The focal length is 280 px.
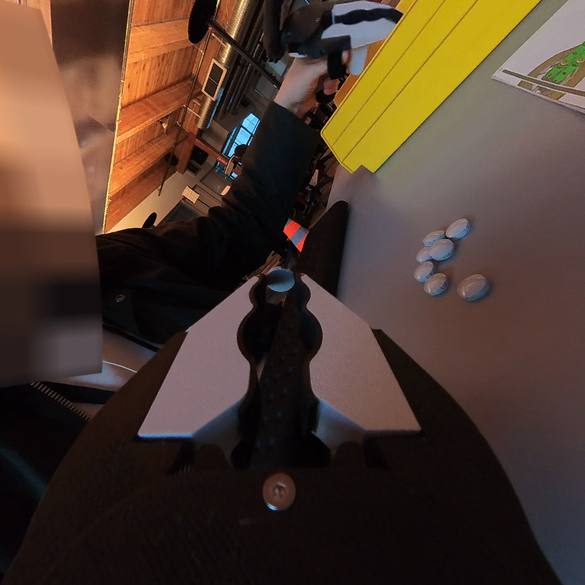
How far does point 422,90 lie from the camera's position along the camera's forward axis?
0.348m

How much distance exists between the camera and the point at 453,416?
0.068m

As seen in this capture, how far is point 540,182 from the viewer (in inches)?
6.68

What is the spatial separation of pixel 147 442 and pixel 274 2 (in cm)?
50.6

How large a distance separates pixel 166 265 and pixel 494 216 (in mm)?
404

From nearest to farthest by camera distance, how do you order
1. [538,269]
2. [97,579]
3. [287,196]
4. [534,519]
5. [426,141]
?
[97,579], [534,519], [538,269], [426,141], [287,196]

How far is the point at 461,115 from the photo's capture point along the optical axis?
30.1cm

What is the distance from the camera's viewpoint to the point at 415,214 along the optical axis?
265mm

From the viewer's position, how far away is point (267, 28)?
0.394 metres

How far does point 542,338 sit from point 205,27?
10.791 feet

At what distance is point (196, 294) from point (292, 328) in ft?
0.561

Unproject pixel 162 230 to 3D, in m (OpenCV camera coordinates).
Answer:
(-0.226, -0.106, 0.471)

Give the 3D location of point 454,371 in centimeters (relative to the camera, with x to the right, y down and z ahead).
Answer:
(8.5, 4.2, 14.7)

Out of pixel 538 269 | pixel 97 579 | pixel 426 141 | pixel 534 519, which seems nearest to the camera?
pixel 97 579

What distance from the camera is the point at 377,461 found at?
60 mm

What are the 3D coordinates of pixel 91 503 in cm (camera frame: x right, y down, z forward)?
(-3.8, 4.0, 5.0)

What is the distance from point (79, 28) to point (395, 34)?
363.7 cm

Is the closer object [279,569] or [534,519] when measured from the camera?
[279,569]

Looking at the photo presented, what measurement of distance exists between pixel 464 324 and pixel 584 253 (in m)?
0.057

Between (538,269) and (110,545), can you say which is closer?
(110,545)

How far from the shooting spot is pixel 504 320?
141 millimetres

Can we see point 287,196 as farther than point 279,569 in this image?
Yes

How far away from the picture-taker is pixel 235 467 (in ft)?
0.780
